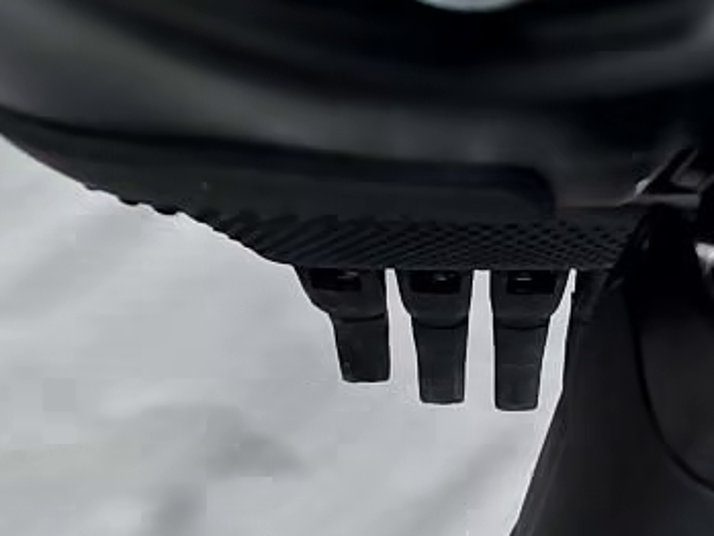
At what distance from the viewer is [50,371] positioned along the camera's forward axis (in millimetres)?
509

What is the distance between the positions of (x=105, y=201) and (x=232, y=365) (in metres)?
0.16

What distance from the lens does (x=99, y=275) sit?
53.3cm

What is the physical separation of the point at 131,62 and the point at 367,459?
48.8 centimetres

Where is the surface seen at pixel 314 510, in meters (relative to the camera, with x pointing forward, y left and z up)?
(0.497, 0.036, -0.194)

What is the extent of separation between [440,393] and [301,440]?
1.055 ft

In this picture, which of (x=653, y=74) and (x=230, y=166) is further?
(x=230, y=166)

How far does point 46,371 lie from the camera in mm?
509

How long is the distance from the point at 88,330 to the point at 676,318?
0.53 meters

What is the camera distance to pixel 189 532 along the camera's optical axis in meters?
0.48

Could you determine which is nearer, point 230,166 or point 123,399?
point 230,166

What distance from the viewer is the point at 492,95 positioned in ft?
0.17

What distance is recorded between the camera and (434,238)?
79 mm

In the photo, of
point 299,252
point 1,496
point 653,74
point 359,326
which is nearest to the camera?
point 653,74

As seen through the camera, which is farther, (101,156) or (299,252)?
(299,252)

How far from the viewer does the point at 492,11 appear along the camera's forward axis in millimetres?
48

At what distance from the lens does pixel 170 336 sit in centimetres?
52.5

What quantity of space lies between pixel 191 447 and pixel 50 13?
48.3cm

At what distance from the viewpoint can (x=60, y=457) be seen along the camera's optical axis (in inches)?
19.38

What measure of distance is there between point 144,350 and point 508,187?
1.635 ft

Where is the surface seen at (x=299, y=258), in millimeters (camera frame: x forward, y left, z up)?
(100, 8, 1)

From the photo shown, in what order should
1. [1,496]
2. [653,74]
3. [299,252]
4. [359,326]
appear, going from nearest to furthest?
[653,74] < [299,252] < [359,326] < [1,496]

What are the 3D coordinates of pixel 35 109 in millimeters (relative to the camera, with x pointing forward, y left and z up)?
(65, 27, 13)
